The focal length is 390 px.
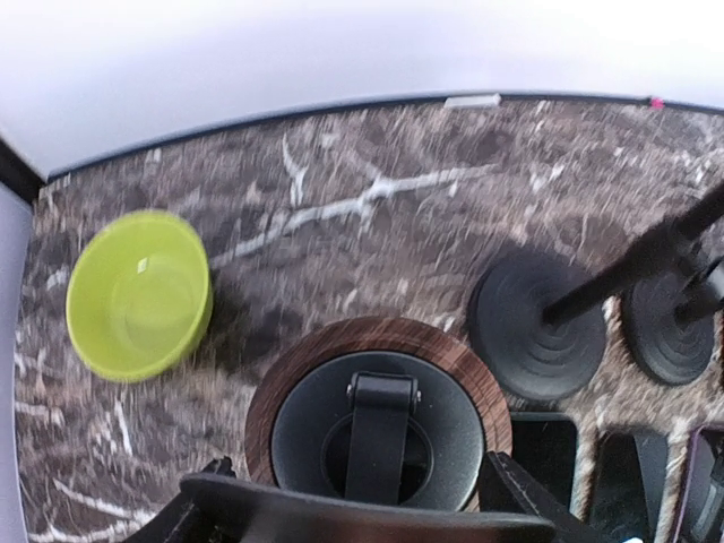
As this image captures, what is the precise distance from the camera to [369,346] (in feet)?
0.432

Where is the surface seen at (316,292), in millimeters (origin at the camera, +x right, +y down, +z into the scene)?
(-26, 14, 274)

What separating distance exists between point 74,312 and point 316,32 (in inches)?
11.25

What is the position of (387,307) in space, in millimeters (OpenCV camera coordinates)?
(24, 24, 269)

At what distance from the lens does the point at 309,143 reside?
1.058 ft

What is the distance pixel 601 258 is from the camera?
27.9 centimetres

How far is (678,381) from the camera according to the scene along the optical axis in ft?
0.743

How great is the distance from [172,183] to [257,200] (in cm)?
8.6

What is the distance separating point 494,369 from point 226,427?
183 mm

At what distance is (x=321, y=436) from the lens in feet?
0.392

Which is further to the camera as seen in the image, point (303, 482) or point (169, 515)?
point (303, 482)

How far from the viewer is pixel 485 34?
296 millimetres

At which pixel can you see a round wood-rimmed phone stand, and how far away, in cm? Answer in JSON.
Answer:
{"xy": [296, 379], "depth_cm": 13.2}

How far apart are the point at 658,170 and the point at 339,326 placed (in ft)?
1.298

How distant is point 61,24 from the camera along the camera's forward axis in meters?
0.203

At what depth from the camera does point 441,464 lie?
112 millimetres

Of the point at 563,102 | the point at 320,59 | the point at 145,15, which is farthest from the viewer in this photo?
the point at 563,102

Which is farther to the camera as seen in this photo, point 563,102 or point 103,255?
point 563,102
